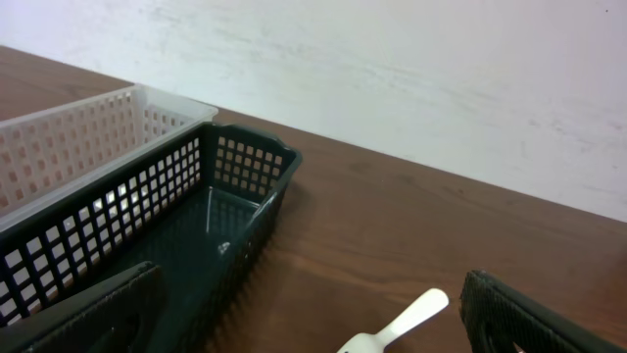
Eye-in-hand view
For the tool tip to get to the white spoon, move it 12.4 cm to the right, 18.3 cm down and 17.1 cm forward.
